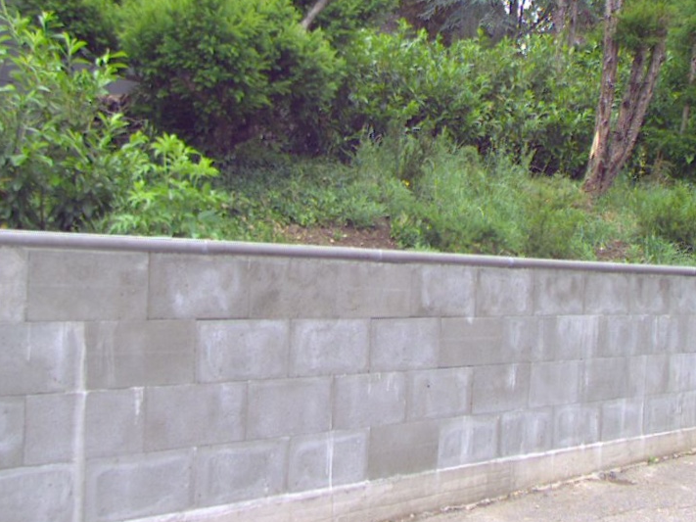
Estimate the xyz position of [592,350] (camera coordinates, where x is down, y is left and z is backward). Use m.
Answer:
(0.51, -1.46, -5.85)

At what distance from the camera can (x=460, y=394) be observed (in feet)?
16.5

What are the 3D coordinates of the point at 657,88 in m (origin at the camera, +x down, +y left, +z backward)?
(-2.09, -3.89, -12.47)

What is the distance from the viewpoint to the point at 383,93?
9519 millimetres

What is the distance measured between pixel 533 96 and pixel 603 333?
19.7 ft

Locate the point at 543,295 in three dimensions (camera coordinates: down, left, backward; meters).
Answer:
(0.19, -1.09, -5.49)

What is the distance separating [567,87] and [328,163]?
4.47 metres

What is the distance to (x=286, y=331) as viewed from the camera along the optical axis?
4.20 metres

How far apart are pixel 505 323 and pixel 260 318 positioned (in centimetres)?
166

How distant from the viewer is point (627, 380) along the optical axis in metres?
6.12

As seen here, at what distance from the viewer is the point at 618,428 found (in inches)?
238

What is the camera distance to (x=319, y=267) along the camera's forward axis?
4.35m

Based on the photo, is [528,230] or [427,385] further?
[528,230]

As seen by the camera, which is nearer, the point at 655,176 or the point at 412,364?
the point at 412,364

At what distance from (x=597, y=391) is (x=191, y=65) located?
10.5 feet

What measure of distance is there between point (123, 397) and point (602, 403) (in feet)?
10.8

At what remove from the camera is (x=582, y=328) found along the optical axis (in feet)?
19.0

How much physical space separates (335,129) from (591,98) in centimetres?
413

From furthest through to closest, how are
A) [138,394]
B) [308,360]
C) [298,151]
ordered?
[298,151], [308,360], [138,394]

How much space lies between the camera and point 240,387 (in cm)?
408

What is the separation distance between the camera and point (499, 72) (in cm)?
1113

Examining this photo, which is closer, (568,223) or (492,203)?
(568,223)

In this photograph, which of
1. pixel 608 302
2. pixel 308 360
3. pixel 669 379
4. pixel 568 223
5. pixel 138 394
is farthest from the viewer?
pixel 568 223
